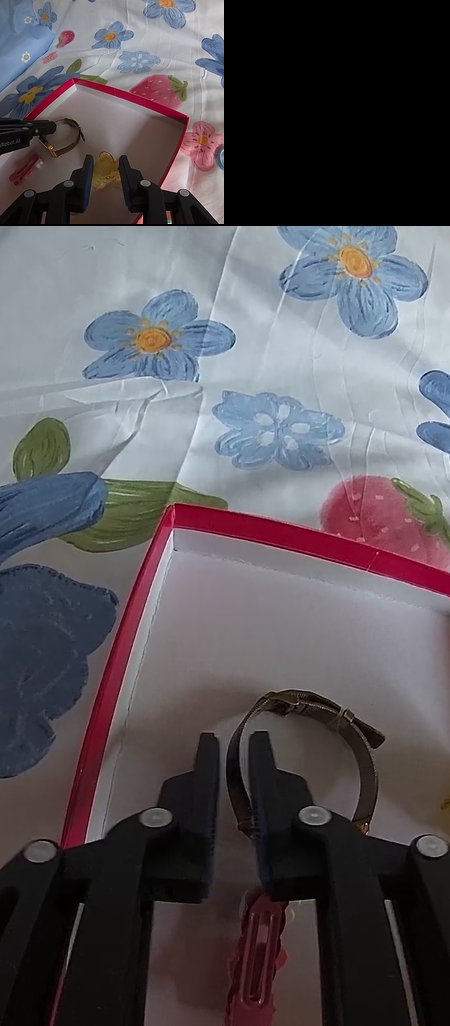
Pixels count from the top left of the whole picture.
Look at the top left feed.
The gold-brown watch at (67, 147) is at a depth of 160 mm.
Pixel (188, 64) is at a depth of 287 mm.
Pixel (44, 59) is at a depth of 484 mm.
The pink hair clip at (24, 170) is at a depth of 138 mm.
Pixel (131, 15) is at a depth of 351 mm.
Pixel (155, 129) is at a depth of 167 mm.
